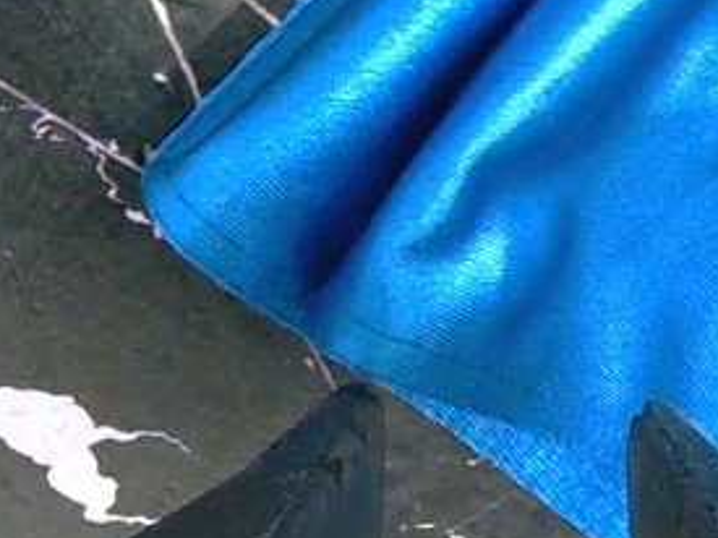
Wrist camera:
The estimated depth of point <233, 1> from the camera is 14.0cm.
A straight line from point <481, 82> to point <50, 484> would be 8.3cm long.
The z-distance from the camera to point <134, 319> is 15.6cm.
